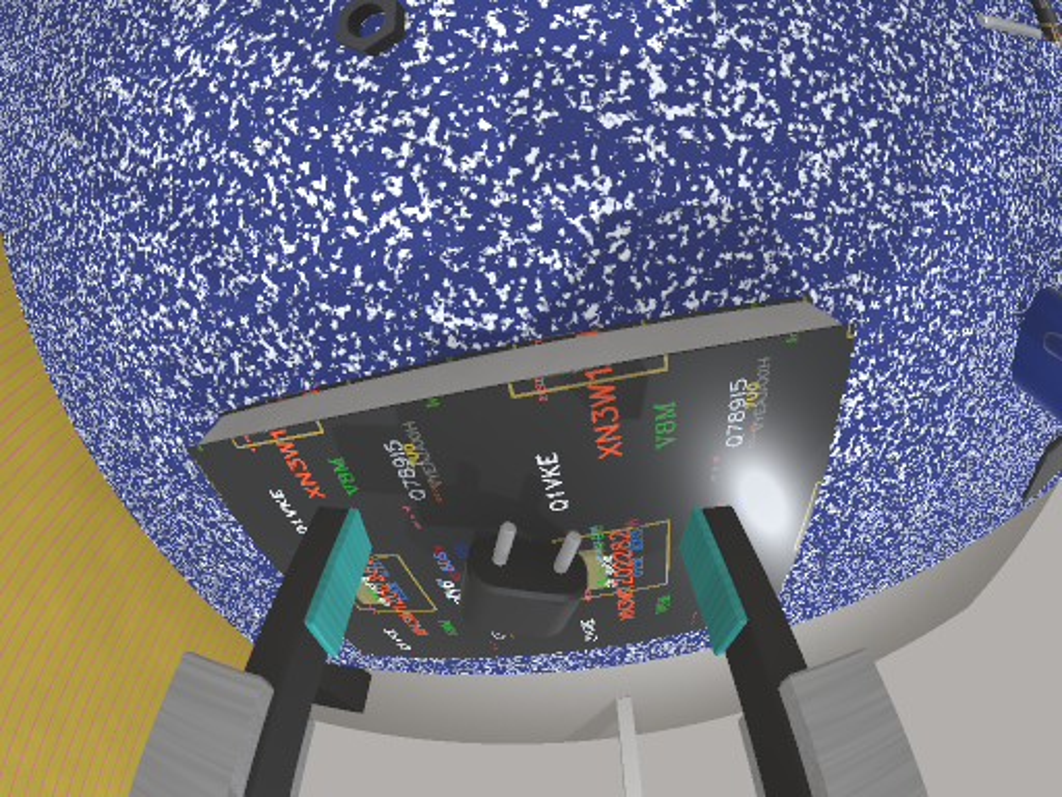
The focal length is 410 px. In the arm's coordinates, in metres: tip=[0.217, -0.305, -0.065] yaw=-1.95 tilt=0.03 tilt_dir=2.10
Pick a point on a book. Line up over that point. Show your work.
Book: at (550, 468)
Where the gripper would land: (526, 470)
Offset right in the picture ≈ 0.007 m
Offset up in the picture ≈ 0.001 m
Picture right, in the arm's axes = (cos(yaw), sin(yaw)) = (cos(-1.95), sin(-1.95)) = (-0.370, -0.929)
Picture up, in the arm's axes = (-sin(yaw), cos(yaw)) = (0.929, -0.370)
Move = offset right × picture right + offset up × picture up = 0.007 × (-0.370, -0.929) + 0.001 × (0.929, -0.370) = (-0.002, -0.007) m
Goal = tip + move = (0.217, -0.305) + (-0.002, -0.007) = (0.215, -0.312) m
Length of the move = √((-0.002)² + (-0.007)²) = 0.007 m
Lined up already (within 0.02 m)? 0.007 < 0.02, so yes
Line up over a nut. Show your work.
Nut: at (359, 15)
Where the gripper would land: (526, 470)
Offset right in the picture ≈ -0.044 m
Offset up in the picture ≈ 0.127 m
Picture right, in the arm's axes = (cos(yaw), sin(yaw)) = (cos(-1.95), sin(-1.95)) = (-0.370, -0.929)
Picture up, in the arm's axes = (-sin(yaw), cos(yaw)) = (0.929, -0.370)
Move = offset right × picture right + offset up × picture up = -0.044 × (-0.370, -0.929) + 0.127 × (0.929, -0.370) = (0.134, -0.006) m
Goal = tip + move = (0.217, -0.305) + (0.134, -0.006) = (0.351, -0.311) m
Length of the move = √(0.134² + (-0.006)²) = 0.134 m
Lined up already (within 0.02 m)? 0.134 ≥ 0.02, so no
